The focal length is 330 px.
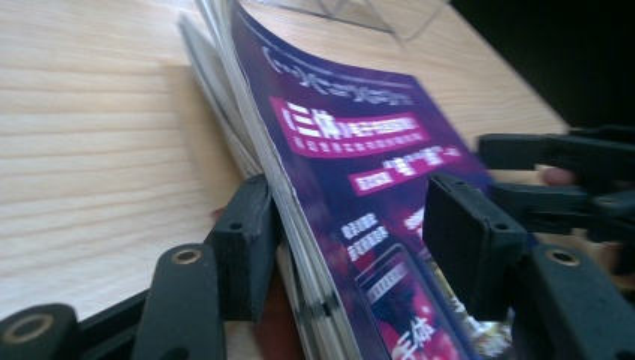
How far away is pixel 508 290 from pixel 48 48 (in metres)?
0.172

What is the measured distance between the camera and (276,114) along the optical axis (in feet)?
0.376

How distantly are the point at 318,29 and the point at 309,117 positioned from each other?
0.421 feet

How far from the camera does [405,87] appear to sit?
23.2 cm

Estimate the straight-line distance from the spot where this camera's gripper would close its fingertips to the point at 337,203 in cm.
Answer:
0.3

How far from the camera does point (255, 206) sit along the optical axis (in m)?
0.079

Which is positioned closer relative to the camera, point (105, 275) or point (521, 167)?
point (105, 275)

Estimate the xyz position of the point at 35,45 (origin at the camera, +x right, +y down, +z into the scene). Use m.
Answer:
(-0.107, -0.051, 0.123)

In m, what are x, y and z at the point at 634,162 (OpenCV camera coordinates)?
(0.175, -0.010, 0.179)

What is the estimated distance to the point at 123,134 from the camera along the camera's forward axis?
0.120 m

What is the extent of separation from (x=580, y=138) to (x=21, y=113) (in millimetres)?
286

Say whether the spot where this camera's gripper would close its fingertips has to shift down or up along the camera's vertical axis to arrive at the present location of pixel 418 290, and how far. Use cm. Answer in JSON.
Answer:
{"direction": "down", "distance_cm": 2.8}

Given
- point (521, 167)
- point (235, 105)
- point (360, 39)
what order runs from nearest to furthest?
point (235, 105)
point (521, 167)
point (360, 39)

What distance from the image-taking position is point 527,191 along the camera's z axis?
16.0cm

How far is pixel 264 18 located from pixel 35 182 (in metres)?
0.164

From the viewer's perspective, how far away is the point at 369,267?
10.0 cm

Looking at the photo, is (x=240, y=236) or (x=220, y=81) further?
(x=220, y=81)

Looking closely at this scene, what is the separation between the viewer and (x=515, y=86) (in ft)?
1.385

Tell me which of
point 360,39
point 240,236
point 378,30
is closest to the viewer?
point 240,236

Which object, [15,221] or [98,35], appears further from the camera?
[98,35]

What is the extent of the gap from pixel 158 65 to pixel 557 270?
0.528ft

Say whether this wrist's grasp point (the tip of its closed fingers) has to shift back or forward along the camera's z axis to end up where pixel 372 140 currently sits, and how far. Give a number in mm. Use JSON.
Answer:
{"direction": "forward", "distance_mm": 58}

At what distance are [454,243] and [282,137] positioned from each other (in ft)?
0.197

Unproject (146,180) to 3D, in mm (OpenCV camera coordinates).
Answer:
(-60, 0, 114)

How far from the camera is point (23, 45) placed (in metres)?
0.120

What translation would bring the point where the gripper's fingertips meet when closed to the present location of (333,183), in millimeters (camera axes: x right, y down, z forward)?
(-4, -6, 8)

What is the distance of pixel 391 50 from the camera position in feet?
0.936
